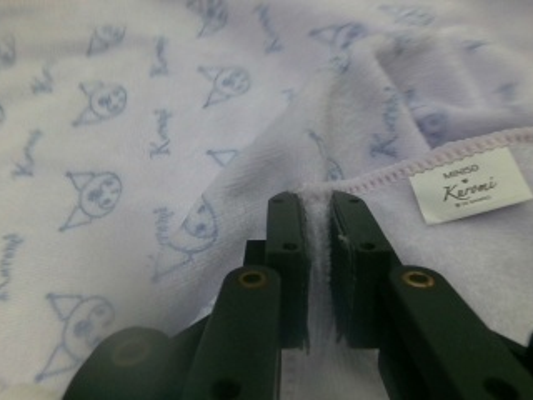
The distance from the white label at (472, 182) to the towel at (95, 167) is 0.16 meters.
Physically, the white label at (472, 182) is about 0.04 meters in length.
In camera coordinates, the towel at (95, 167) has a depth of 0.17 meters.
